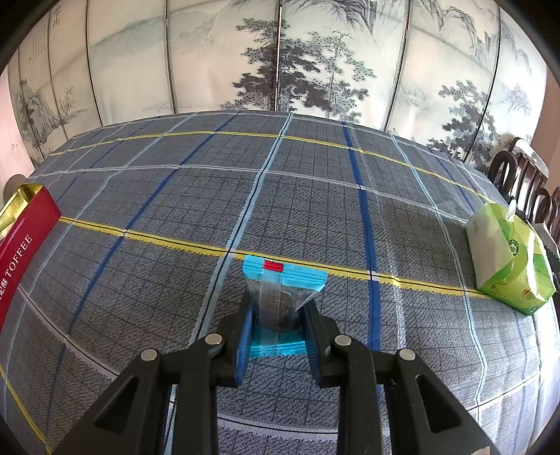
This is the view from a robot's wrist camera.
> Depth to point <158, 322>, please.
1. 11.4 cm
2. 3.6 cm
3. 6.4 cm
1
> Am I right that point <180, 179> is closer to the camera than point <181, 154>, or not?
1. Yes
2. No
1
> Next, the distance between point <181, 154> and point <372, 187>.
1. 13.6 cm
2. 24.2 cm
2
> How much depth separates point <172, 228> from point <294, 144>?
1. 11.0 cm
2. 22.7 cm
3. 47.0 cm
1
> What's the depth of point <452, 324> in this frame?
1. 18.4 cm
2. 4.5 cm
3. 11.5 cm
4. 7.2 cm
3
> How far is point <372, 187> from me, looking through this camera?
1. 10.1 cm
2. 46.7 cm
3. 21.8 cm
3
